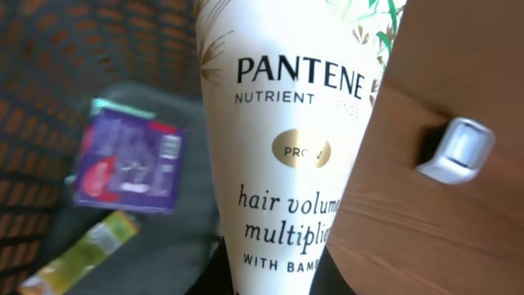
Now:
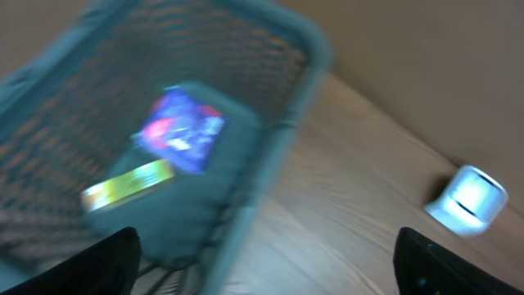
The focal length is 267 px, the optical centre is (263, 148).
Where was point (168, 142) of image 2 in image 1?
[118, 189]
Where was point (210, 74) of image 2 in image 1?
[145, 72]
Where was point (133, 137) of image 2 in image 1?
[68, 182]
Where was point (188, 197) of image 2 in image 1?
[165, 238]
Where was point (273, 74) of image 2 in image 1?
hidden
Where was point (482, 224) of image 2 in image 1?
[473, 171]
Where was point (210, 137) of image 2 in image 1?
[170, 163]
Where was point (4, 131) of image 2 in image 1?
out of view
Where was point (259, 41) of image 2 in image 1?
hidden
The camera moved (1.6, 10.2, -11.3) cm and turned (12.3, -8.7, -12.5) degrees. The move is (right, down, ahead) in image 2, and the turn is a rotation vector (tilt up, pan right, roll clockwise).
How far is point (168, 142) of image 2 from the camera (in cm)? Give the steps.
In image 1: (118, 189)
Lens distortion: small
Without the rotation = (118, 189) rotated by (-12.3, 8.7, 12.5) degrees = (151, 217)
Shift in y = 217 - 142 = 75 px
Pixels from centre = 217 - 148 = 69 px
Depth = (focal length · move down - pixels from centre · move ahead) / shift = (267 · 10.2 - 69 · (-11.3)) / 75 = (2723.4 - (-779.7)) / 75 = 3503.1 / 75 = 46.7 cm
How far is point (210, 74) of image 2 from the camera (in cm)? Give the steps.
In image 1: (145, 72)
Lens distortion: small
Without the rotation = (145, 72) rotated by (-12.3, 8.7, 12.5) degrees = (206, 116)
Shift in y = 116 - 74 = 42 px
Pixels from centre = 116 - 148 = -32 px
Depth = (focal length · move down - pixels from centre · move ahead) / shift = (267 · 10.2 - (-32) · (-11.3)) / 42 = (2723.4 - 361.6) / 42 = 2361.8 / 42 = 56.2 cm
